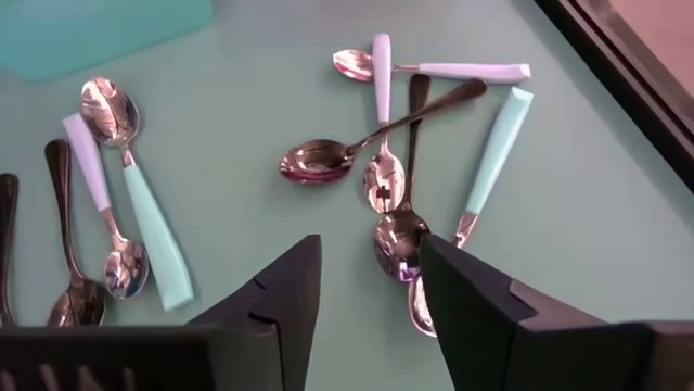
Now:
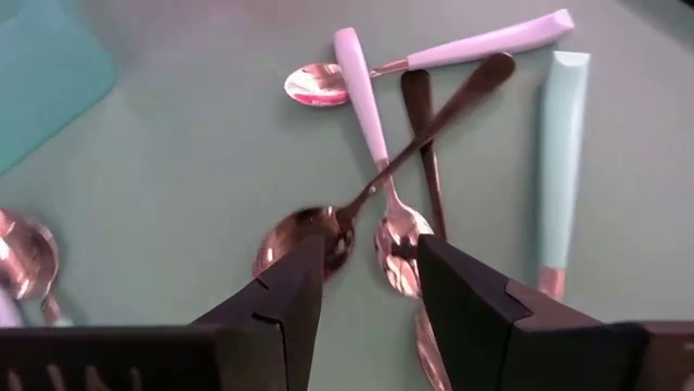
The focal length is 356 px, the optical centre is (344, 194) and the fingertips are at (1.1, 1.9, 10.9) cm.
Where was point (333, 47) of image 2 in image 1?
[371, 44]
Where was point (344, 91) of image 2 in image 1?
[371, 73]
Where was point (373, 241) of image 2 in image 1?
[364, 171]
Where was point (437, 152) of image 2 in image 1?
[421, 128]
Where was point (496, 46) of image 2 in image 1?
[478, 74]
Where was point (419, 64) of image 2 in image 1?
[425, 71]
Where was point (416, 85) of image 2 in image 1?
[420, 84]
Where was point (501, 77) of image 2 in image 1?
[475, 94]
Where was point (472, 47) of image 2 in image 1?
[463, 70]
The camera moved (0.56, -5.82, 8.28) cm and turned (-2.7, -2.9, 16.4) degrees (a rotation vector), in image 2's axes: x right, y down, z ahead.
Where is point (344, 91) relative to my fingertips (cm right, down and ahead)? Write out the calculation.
In image 1: (371, 73)
Lens distortion: small
Corrected for the turn = (371, 73) rotated by (2.7, 2.9, -16.4) degrees = (351, 48)
Disparity in y = 48 - 91 = -43 px
Pixels from centre = 48 - 194 = -146 px
Depth = (focal length * move down - pixels from centre * move ahead) / disparity = (356 * (-5.82) - (-146) * 8.28) / (-43) = (-2071.92 - (-1208.88)) / (-43) = -863.04 / (-43) = 20.1 cm
Right of the camera = (x - centre x) * depth / focal length = (344 - 344) * 20.1 / 356 = 0.0 cm
Down from the camera = (y - centre y) * depth / focal length = (91 - 194) * 20.1 / 356 = -5.8 cm
Offset = (right, down, depth) - fingertips = (0.0, -5.8, 20.1) - (1.1, 1.9, 10.9) = (-1.1, -7.7, 9.2) cm
Between the fingers? no
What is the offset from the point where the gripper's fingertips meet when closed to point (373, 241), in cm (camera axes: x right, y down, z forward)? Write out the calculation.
In image 1: (364, 171)
Lens distortion: small
Corrected for the turn = (364, 171) rotated by (2.7, 2.9, -16.4) degrees = (372, 147)
Disparity in y = 147 - 241 = -94 px
Pixels from centre = 147 - 194 = -47 px
Depth = (focal length * move down - pixels from centre * move ahead) / disparity = (356 * (-5.82) - (-47) * 8.28) / (-94) = (-2071.92 - (-389.16)) / (-94) = -1682.76 / (-94) = 17.9 cm
Right of the camera = (x - centre x) * depth / focal length = (373 - 344) * 17.9 / 356 = 1.5 cm
Down from the camera = (y - centre y) * depth / focal length = (241 - 194) * 17.9 / 356 = 2.4 cm
Offset = (right, down, depth) - fingertips = (1.5, 2.4, 17.9) - (1.1, 1.9, 10.9) = (0.4, 0.5, 7.0) cm
Between the fingers? no
